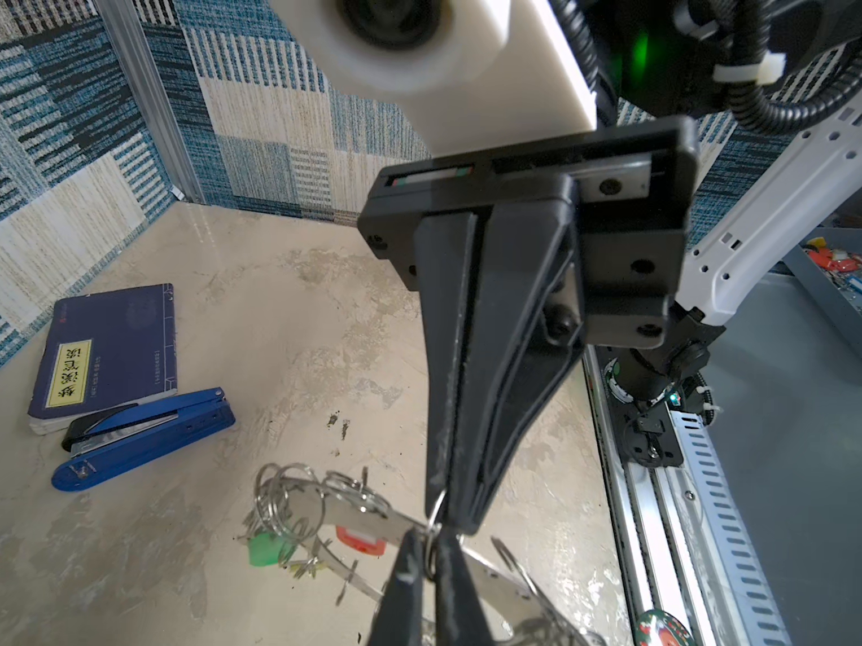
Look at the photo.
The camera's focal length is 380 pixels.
Input: 0.031 m wide hole, the blue stapler at (112, 440) pass or not
Output: nope
Input: What's the as-the-crow-flies distance from the blue stapler at (112, 440) to the blue book at (108, 363) in metres?
Output: 0.117 m
Input: What's the range from the camera to the blue book at (108, 363) in metres?
Output: 0.450 m
